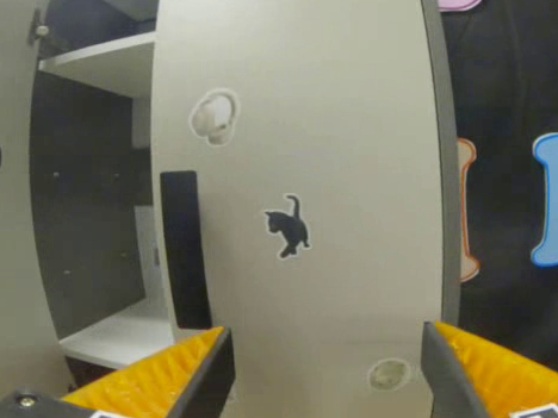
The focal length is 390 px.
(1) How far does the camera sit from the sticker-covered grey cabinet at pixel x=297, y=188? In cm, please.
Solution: 33.1 cm
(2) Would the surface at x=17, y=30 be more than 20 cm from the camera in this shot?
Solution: yes
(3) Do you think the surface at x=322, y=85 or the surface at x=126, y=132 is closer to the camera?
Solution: the surface at x=322, y=85
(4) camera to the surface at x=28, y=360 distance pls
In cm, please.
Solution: 38.0 cm
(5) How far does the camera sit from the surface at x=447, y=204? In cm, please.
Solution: 31.3 cm
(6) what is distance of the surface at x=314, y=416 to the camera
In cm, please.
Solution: 35.2 cm
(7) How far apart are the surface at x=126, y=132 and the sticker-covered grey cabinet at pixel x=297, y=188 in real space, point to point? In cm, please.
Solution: 49.3 cm
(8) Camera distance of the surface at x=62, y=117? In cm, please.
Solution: 50.0 cm
